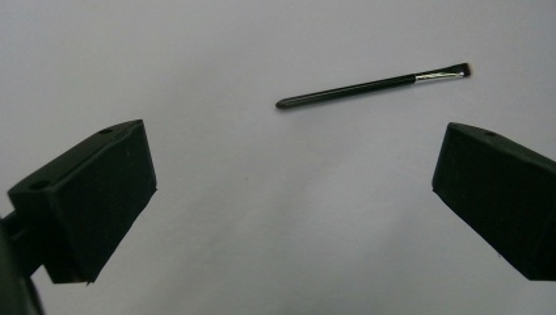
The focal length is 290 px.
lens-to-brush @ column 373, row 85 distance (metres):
0.205
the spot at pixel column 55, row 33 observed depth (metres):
0.210
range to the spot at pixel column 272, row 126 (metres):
0.193
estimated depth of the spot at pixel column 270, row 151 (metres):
0.187
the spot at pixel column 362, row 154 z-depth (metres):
0.189
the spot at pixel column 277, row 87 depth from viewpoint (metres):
0.203
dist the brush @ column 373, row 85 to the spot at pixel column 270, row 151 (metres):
0.089
